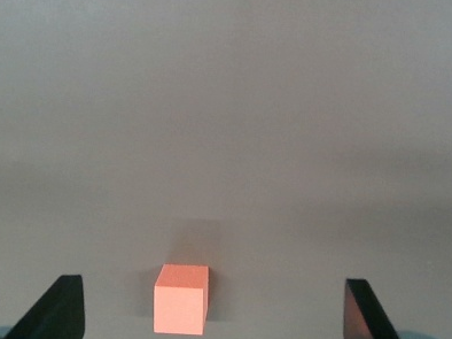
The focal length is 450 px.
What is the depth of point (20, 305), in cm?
59.4
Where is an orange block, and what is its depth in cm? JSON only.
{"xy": [181, 286], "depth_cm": 53.3}
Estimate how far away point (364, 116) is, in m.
0.55
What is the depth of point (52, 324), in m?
0.12
